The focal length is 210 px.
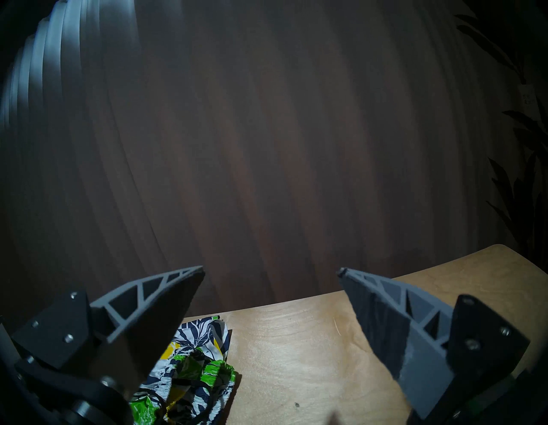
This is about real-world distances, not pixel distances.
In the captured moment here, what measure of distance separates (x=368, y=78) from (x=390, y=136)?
0.739ft

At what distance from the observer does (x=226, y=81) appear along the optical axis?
2.515 ft

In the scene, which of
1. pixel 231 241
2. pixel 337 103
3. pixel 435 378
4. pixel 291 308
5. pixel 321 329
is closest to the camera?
pixel 435 378

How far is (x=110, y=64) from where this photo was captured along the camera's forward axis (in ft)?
2.60

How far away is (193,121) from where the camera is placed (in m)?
0.82

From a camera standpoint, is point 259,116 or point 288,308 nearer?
point 288,308

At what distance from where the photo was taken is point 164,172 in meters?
0.88

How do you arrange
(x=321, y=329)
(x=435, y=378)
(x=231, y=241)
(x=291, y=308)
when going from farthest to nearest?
1. (x=231, y=241)
2. (x=291, y=308)
3. (x=321, y=329)
4. (x=435, y=378)

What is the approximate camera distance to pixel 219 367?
24.1 centimetres

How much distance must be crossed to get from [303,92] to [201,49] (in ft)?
1.47

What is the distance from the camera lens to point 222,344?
30.6 centimetres

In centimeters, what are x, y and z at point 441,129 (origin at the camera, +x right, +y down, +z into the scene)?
(65.3, -31.0, 69.4)

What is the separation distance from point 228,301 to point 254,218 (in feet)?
1.51

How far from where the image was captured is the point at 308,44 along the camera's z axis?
0.69 metres

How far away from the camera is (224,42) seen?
0.73m

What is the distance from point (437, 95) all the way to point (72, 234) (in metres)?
1.86

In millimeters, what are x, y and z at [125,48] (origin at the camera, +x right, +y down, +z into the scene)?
(-671, -748, 771)

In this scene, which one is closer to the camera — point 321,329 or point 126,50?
point 321,329

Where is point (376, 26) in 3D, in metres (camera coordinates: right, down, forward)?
(0.390, -0.682, 0.635)

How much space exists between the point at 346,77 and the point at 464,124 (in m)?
0.51

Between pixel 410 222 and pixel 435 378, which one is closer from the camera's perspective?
pixel 435 378

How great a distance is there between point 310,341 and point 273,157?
2.209ft

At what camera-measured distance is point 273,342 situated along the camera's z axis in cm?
29.3
